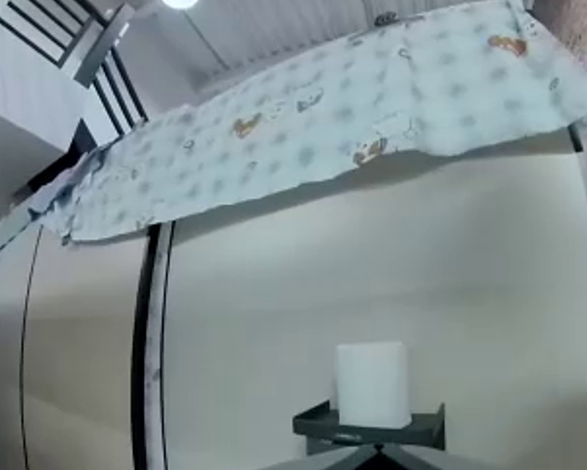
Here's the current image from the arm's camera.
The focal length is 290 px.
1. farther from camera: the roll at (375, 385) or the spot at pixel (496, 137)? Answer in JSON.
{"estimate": "spot at pixel (496, 137)"}
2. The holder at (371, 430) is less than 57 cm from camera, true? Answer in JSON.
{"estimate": true}
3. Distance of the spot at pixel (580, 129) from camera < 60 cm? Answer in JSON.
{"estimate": true}
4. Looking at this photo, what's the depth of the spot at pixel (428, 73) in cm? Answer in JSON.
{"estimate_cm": 49.1}
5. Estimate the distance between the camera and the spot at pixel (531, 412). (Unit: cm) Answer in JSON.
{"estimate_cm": 23.4}
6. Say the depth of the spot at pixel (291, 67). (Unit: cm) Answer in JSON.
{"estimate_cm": 72.8}
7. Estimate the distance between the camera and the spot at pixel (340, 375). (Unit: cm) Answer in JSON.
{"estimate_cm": 32.0}
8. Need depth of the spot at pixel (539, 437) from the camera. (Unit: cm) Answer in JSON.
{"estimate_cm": 21.6}
